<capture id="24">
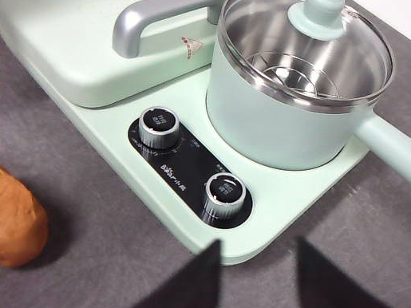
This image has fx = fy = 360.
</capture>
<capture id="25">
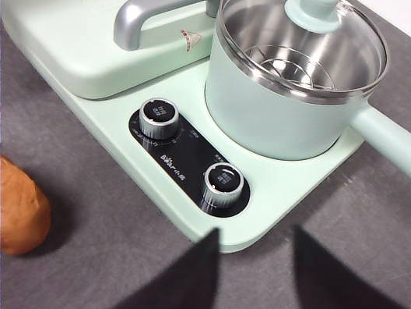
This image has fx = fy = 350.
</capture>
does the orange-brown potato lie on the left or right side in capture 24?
Left
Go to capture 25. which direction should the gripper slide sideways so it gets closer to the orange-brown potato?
Left
